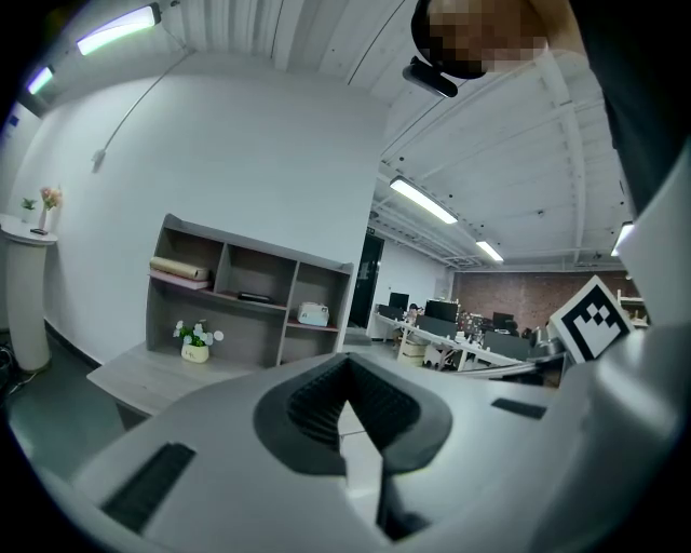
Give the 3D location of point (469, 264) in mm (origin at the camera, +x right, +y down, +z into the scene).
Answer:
(3940, -416, 4503)

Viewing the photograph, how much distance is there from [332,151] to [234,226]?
684 mm

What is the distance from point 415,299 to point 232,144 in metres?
4.835

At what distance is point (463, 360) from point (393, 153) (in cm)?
274.0

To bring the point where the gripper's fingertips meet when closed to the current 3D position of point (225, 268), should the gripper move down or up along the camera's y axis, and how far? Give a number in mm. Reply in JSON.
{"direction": "up", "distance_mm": 89}

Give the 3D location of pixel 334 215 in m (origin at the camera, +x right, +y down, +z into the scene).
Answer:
(-0.066, -0.328, 0.831)

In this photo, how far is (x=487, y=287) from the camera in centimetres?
396.8

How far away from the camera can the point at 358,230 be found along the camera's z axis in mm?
896

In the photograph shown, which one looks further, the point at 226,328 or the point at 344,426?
the point at 226,328

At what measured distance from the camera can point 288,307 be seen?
63.8 centimetres

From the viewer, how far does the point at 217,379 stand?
18.50 inches

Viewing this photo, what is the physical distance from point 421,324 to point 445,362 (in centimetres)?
80.2

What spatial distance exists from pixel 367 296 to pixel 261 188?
355.3 cm

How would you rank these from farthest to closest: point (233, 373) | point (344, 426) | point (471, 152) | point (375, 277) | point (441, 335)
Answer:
point (375, 277), point (441, 335), point (471, 152), point (233, 373), point (344, 426)

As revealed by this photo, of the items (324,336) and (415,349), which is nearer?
(324,336)

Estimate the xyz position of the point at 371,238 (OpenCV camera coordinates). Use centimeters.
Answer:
(66.5, -102.2, 417.0)

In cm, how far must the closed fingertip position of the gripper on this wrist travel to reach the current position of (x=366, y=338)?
368.0

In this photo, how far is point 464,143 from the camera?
45.79 inches

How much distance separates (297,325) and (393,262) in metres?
3.854

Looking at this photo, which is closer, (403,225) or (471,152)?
(471,152)

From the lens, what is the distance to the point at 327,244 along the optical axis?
818 millimetres

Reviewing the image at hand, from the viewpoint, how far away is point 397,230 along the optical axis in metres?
3.770

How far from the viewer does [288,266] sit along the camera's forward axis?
2.453 ft

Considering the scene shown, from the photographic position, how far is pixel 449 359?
2.308 meters

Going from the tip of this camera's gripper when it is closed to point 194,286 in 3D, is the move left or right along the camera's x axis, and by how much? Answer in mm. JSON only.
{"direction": "left", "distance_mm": 557}

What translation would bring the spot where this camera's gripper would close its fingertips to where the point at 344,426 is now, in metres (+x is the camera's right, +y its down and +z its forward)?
(-0.014, 0.477, 0.347)

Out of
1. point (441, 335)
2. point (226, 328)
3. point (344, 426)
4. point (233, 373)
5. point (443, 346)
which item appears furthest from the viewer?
point (443, 346)
